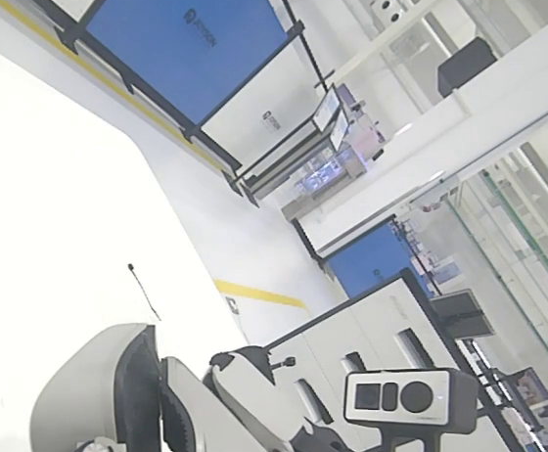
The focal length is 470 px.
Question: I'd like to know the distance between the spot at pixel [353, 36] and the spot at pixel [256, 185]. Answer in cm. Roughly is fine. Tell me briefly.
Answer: The spot at pixel [353, 36] and the spot at pixel [256, 185] are 151 cm apart.

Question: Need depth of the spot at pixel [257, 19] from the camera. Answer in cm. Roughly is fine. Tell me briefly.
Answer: In this image, the depth of the spot at pixel [257, 19] is roughly 306 cm.

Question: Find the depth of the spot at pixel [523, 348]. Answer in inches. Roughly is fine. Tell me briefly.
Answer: Measured from the camera, the spot at pixel [523, 348] is 182 in away.

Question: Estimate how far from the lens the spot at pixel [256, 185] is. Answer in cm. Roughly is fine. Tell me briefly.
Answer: The spot at pixel [256, 185] sits 434 cm from the camera.

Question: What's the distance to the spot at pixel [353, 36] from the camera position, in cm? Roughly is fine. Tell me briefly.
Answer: Relative to the camera, the spot at pixel [353, 36] sits at a depth of 478 cm.

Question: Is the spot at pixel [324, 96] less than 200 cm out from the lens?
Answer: no

